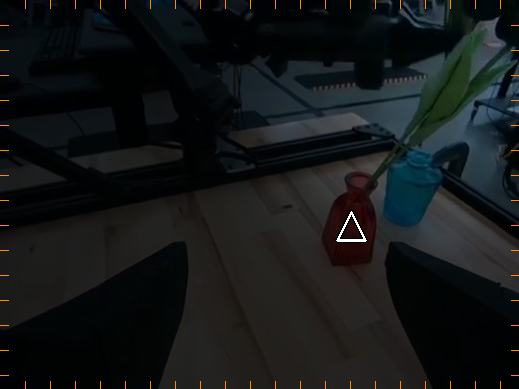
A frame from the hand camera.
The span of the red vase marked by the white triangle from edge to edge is 5.7 cm.
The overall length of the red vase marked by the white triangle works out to 11.4 cm.
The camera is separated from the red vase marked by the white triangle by 41.0 cm.
